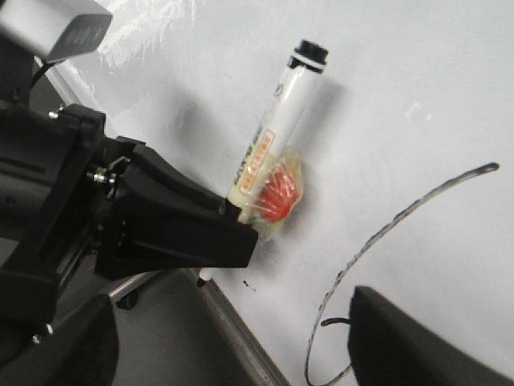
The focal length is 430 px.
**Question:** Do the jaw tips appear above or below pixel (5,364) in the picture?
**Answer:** above

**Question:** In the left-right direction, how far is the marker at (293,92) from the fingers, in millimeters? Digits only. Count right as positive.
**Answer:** 30

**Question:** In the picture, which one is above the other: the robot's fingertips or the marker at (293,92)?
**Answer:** the marker at (293,92)

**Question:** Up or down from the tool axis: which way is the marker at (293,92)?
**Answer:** up

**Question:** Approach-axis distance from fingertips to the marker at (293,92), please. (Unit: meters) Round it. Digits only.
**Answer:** 0.11

